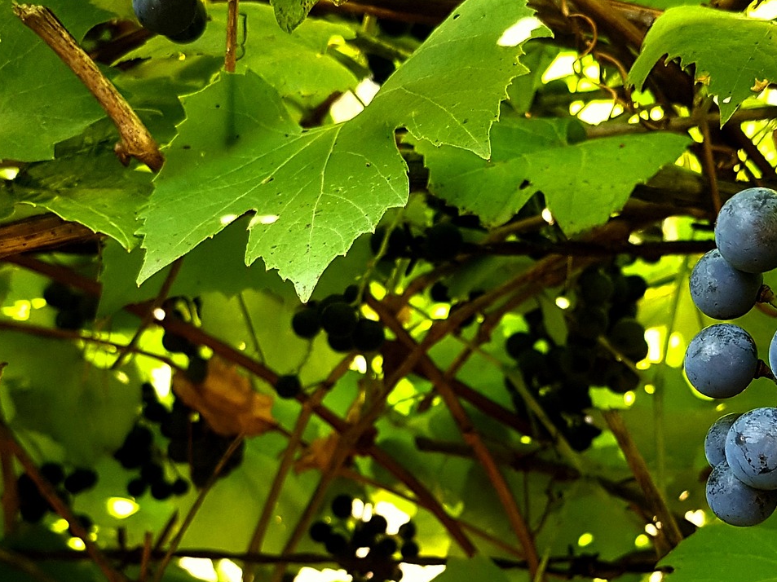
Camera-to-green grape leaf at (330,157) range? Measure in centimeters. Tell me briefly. The green grape leaf at (330,157) sits about 44.5 cm away.
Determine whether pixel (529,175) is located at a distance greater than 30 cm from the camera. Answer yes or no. Yes
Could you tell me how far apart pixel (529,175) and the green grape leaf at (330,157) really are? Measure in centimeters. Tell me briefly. Around 7.0 cm, point to point.
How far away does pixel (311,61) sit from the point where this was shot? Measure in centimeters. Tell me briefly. 52.0 cm.
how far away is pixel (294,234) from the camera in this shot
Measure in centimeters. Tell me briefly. Close to 42.0 cm.
